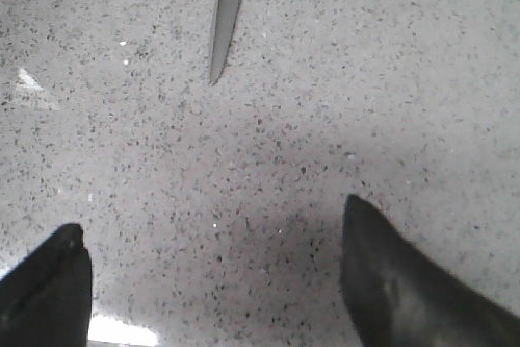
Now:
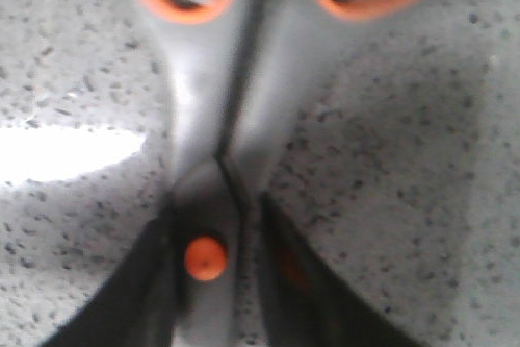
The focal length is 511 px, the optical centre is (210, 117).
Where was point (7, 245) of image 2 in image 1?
out of view
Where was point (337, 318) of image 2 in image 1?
on the gripper
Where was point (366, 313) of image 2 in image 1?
on the gripper
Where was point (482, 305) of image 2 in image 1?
out of view
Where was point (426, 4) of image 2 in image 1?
out of view
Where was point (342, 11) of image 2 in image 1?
out of view
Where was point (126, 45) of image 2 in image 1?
out of view
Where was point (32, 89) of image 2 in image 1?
out of view
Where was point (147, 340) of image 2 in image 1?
on the gripper
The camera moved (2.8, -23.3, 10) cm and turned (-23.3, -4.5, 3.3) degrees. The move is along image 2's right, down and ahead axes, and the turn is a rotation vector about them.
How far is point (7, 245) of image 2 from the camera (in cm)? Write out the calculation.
Same point in image 1: out of view, so can't triangulate
Depth by eye: about 12.7 cm
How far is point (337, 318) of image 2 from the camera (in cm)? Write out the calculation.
Same point in image 1: it moves with the camera, so can't triangulate
Depth by eye: about 7.4 cm
